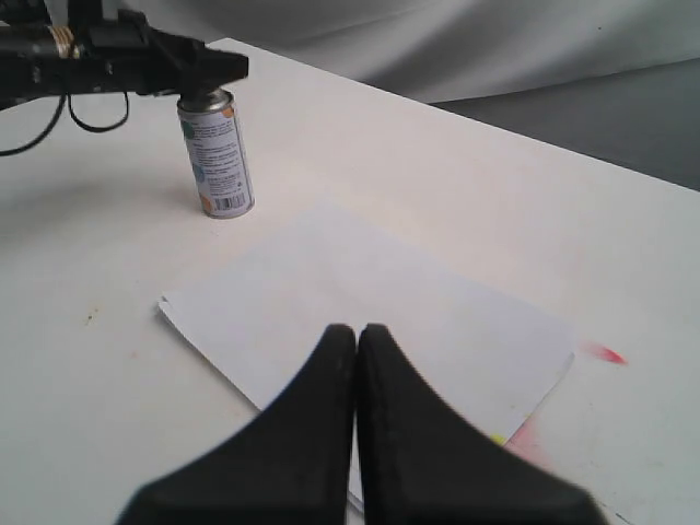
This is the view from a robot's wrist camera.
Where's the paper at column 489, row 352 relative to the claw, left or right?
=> Confirmed: right.
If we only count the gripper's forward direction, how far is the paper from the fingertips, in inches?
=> 11.0 in forward.
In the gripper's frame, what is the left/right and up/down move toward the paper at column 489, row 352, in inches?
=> The gripper should go 4.6 in right and 6.6 in down.
